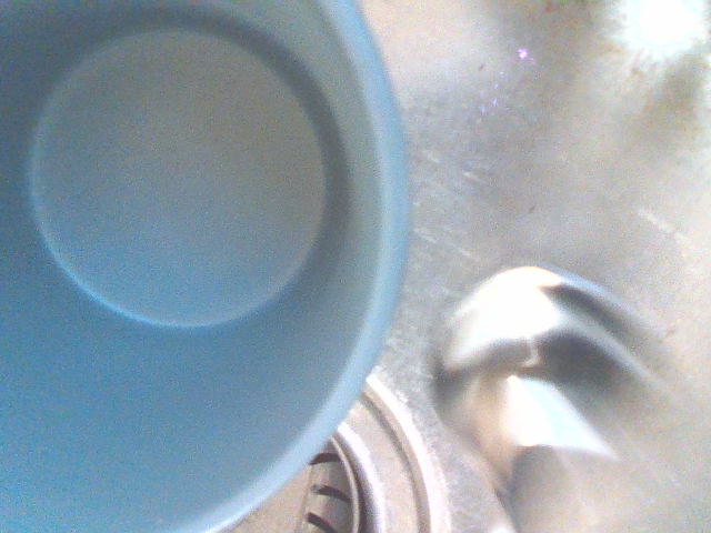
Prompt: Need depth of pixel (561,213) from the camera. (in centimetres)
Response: The camera's distance to pixel (561,213) comes out to 17.9 centimeters.

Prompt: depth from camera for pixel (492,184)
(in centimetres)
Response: The camera sees pixel (492,184) at a depth of 17.8 centimeters.

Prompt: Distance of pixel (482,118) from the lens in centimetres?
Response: Judging by eye, pixel (482,118) is 17.6 centimeters from the camera.

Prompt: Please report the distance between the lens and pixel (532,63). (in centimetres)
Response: Measured from the camera, pixel (532,63) is 17.3 centimeters away.

